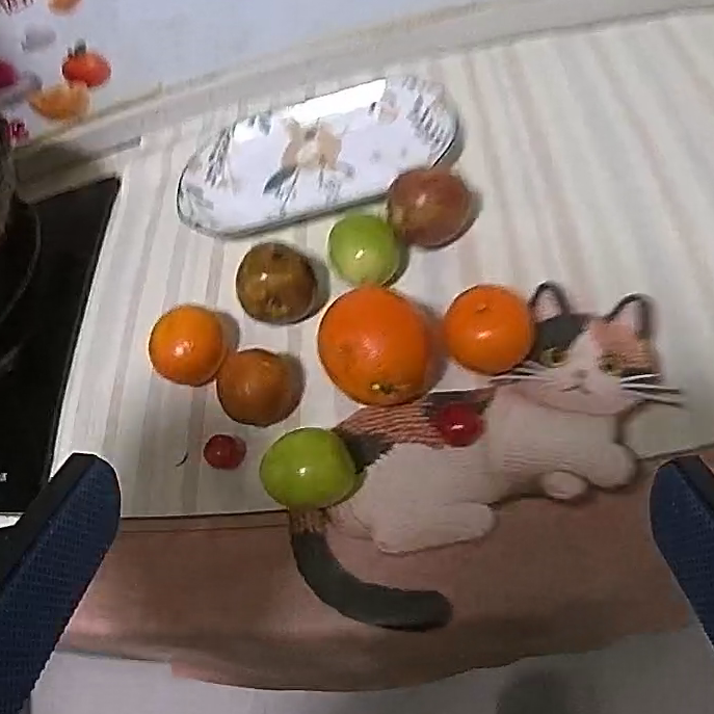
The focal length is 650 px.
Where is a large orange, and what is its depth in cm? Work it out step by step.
Position in the image: (373, 337)
Opposite edges: (375, 286), (375, 404)
Span in the image = 404 - 286 = 118 px
Actual span ≈ 7.9 cm
Depth = focal length * actual span / span in the image = 650 * 7.9 / 118 = 43.5 cm
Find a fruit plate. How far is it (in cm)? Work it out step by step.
Position in the image: (326, 153)
Opposite edges: (177, 198), (456, 114)
Span in the image = sqrt((456 - 177)^2 + (198 - 114)^2) = 291 px
Actual span ≈ 28.4 cm
Depth = focal length * actual span / span in the image = 650 * 28.4 / 291 = 63.4 cm
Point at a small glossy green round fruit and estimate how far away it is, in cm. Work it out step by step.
Position in the image: (310, 468)
Opposite edges: (290, 432), (323, 508)
Span in the image = sqrt((323 - 290)^2 + (508 - 432)^2) = 83 px
Actual span ≈ 5.4 cm
Depth = focal length * actual span / span in the image = 650 * 5.4 / 83 = 42.3 cm
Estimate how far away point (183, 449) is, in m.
0.475
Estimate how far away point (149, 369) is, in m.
0.530
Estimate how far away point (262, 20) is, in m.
0.653
